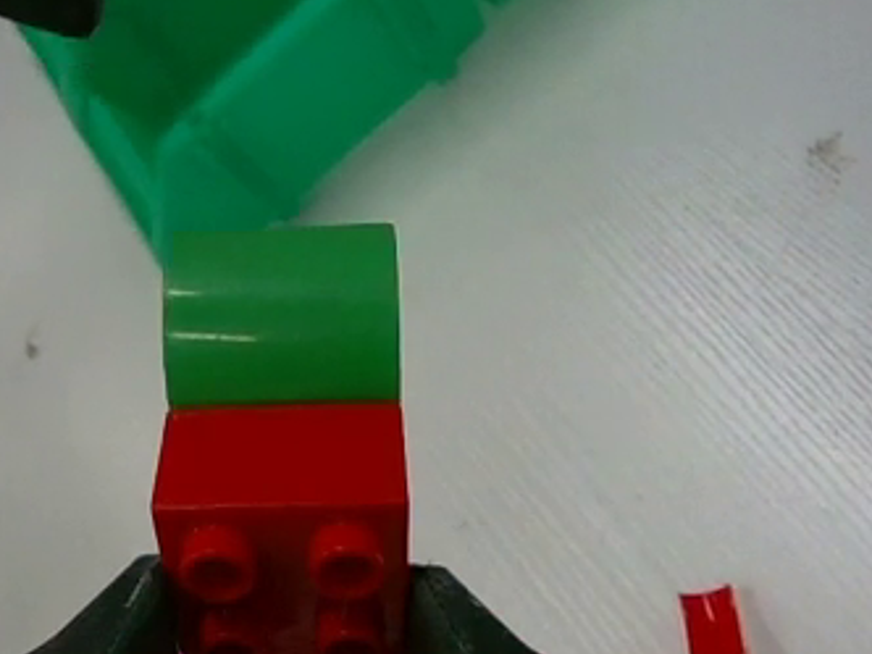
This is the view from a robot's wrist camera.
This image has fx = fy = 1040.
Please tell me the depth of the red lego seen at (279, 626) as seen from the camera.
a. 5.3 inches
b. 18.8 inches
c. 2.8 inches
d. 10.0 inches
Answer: a
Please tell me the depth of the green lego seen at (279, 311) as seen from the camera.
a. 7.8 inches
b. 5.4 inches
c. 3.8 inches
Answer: b
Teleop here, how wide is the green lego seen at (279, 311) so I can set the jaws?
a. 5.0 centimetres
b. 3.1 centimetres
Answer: b
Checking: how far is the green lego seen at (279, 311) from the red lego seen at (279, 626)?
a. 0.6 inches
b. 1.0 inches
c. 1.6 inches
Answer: c
